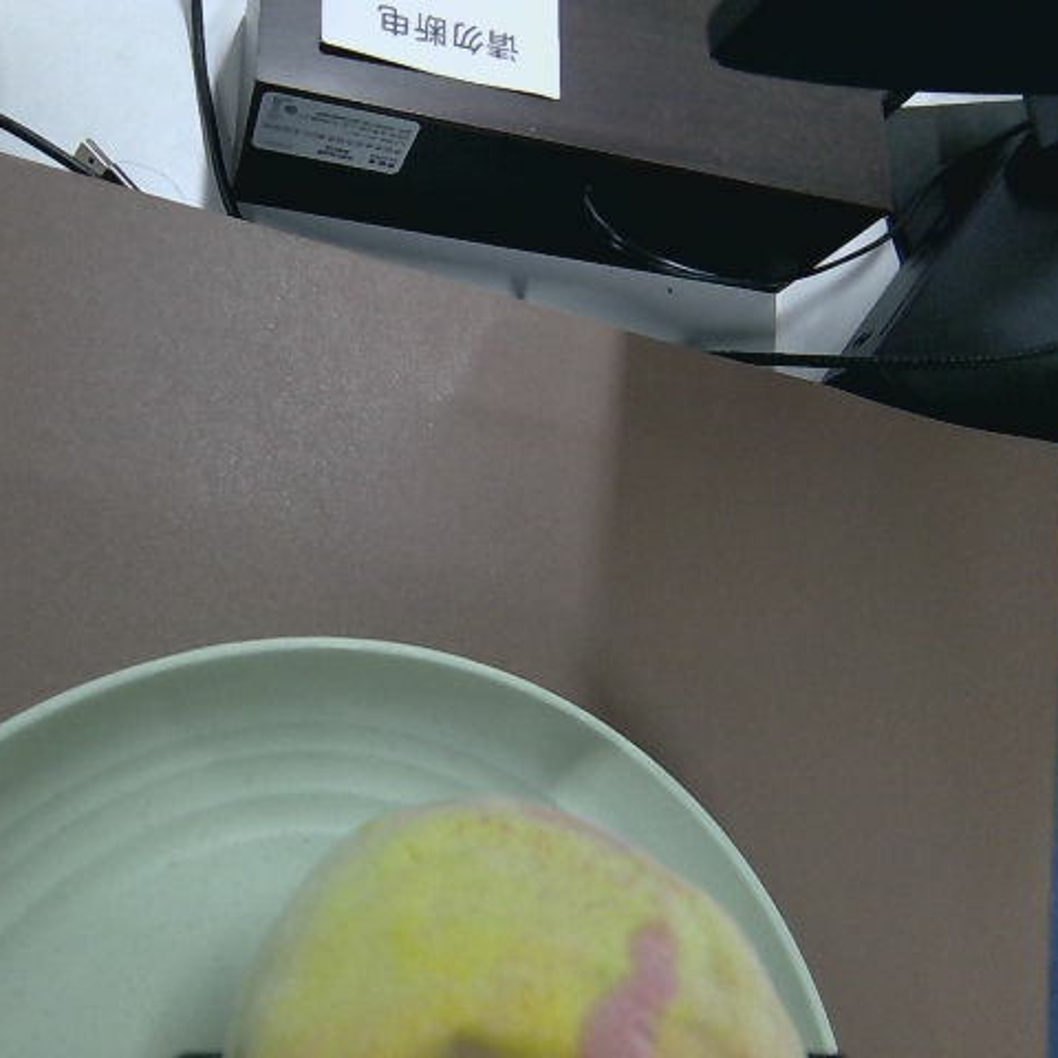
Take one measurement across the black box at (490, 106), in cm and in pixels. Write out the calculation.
Physical span ≈ 22.9 cm
Edge pixels: (243, 68), (886, 167)
Span in pixels = √((886 − 243)² + (167 − 68)²) = 651 px
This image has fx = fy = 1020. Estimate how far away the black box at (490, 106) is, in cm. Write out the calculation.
Depth = focal length × physical span / span in pixels = 1020 × 22.9 / 651 = 35.9 cm
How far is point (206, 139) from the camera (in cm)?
36.6
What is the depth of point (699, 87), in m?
0.35
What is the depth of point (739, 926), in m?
0.23
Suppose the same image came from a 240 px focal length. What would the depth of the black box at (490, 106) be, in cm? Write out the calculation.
Depth = focal length × physical span / span in pixels = 240 × 22.9 / 651 = 8.4 cm
